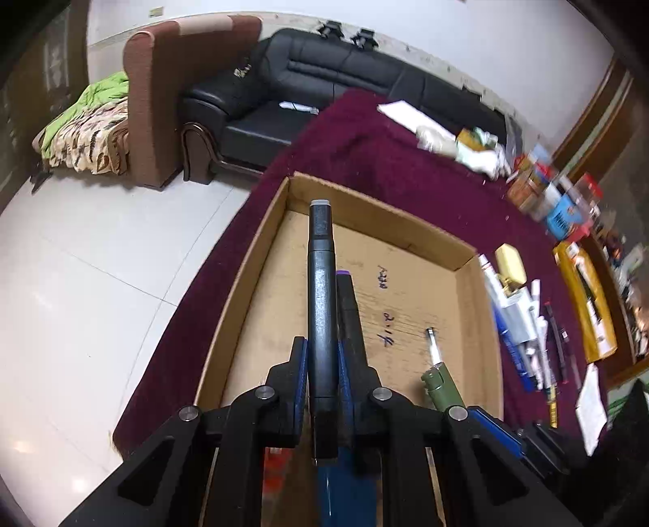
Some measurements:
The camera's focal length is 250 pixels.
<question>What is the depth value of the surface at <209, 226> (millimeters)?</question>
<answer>Its depth is about 1105 mm.</answer>
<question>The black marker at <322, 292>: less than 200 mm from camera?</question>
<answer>yes</answer>
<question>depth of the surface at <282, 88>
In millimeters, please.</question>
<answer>1102 mm or so.</answer>
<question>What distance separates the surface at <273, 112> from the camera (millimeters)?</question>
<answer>The camera is 1073 mm from the surface at <273, 112>.</answer>
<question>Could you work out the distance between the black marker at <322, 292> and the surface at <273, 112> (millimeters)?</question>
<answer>That's roughly 1315 mm.</answer>
